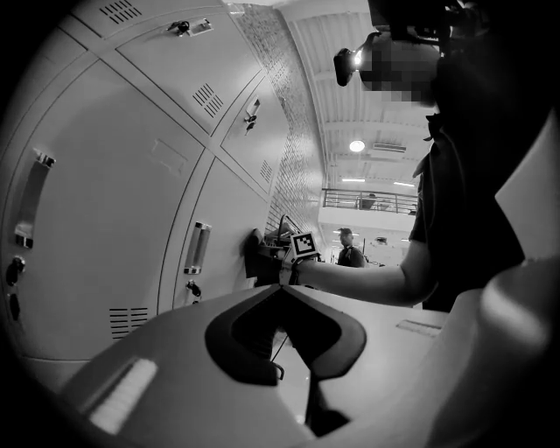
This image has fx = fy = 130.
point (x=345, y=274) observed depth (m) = 0.30
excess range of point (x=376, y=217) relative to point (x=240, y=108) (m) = 4.21
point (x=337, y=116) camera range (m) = 3.30
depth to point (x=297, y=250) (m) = 0.35
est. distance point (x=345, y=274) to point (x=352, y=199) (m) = 5.60
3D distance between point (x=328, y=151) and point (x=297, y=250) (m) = 5.24
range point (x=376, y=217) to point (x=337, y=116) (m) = 3.86
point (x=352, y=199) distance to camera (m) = 5.03
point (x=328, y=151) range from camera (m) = 4.46
